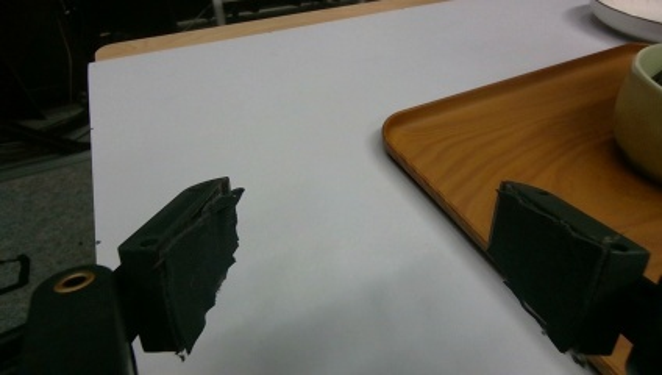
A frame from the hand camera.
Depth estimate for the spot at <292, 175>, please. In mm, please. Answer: approximately 244 mm
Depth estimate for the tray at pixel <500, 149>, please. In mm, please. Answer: approximately 264 mm
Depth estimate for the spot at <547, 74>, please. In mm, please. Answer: approximately 343 mm
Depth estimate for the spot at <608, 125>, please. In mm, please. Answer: approximately 289 mm
